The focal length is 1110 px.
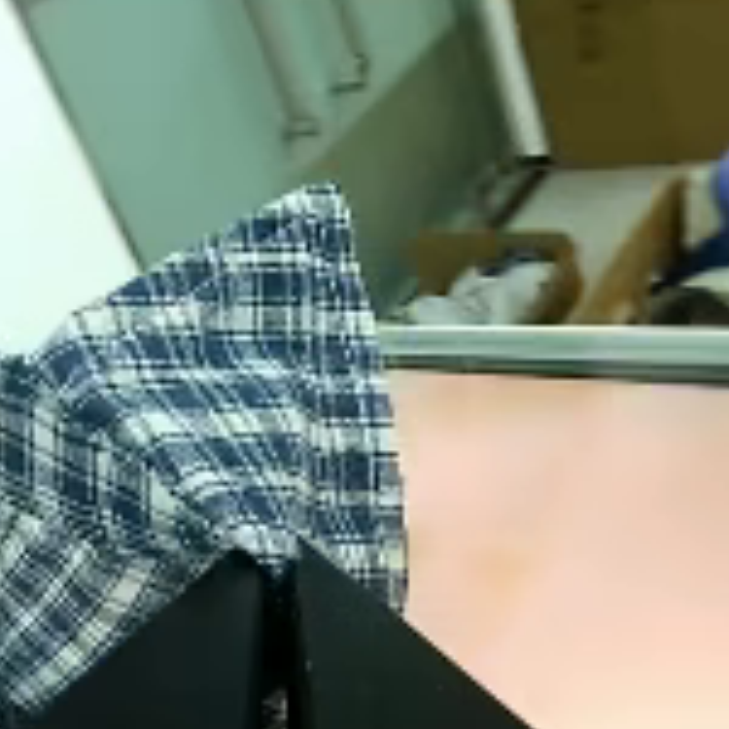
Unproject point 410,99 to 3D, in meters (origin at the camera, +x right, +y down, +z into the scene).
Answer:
(0.102, -0.601, 2.613)

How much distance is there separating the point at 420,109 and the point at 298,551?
257.5 cm

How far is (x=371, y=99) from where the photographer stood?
2482 millimetres

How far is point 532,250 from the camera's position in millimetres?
2144

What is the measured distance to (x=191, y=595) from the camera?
13.2 centimetres

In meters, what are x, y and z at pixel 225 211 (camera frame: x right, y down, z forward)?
(-0.261, -0.287, 2.106)

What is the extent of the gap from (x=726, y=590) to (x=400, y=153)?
1.792m

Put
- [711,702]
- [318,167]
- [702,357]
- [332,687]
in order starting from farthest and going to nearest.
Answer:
[318,167], [702,357], [711,702], [332,687]

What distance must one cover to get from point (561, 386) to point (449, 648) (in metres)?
0.381

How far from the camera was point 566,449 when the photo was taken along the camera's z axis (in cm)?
116.3

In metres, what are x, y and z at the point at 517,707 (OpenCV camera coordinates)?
(0.126, 0.281, 0.908)

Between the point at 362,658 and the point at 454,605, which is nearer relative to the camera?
the point at 362,658

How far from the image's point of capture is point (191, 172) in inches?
79.84

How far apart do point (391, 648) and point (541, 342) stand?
1.205m

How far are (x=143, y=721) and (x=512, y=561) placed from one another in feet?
3.205

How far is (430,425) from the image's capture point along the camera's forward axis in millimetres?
1279

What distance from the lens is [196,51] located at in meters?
2.023

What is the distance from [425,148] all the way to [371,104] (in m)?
0.239

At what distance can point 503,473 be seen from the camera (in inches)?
45.86

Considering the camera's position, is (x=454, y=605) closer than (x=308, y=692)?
No

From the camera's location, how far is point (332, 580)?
138 millimetres

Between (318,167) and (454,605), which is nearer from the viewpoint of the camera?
(454,605)

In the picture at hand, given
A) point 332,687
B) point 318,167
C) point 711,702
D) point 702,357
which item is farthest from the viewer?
point 318,167
